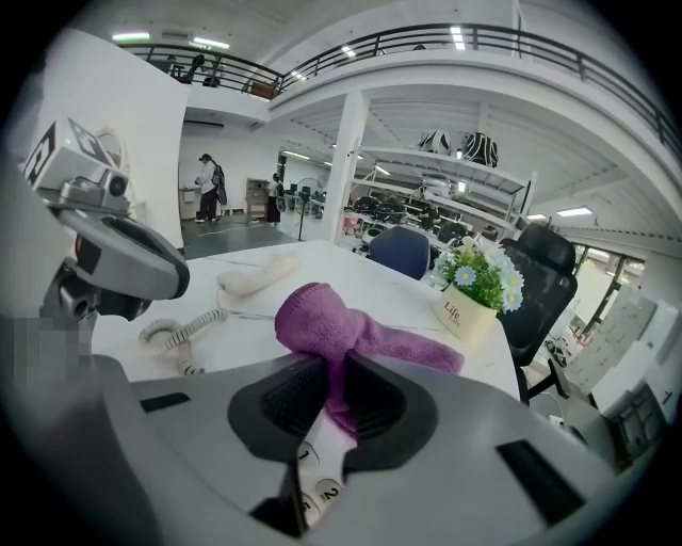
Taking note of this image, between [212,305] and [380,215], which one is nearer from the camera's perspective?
[212,305]

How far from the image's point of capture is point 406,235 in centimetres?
105.7

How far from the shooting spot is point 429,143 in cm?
127.2

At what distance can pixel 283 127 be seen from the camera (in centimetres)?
320.1

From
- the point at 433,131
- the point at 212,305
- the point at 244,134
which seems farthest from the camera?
the point at 244,134

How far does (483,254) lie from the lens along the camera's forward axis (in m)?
0.229

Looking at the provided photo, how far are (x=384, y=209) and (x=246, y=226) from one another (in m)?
3.299

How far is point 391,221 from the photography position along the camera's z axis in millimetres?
1746

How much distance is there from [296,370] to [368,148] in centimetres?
223.6

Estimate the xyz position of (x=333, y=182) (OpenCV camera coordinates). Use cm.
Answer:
(-8.1, -115.9, 197.1)

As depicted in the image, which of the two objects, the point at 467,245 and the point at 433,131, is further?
the point at 433,131

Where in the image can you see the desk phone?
[319,492]

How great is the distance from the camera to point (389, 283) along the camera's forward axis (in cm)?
42.6

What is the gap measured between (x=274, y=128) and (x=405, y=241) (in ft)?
15.500

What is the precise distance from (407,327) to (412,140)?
419.0cm

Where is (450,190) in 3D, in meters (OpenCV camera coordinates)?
(1.123, -0.811, 1.336)

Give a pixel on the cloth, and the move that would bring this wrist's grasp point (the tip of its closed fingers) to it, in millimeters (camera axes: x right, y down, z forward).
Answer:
[319,315], offset (-7, -23, -1)

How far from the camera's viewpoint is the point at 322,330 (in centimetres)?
10.1

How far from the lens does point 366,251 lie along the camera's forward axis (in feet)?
6.695
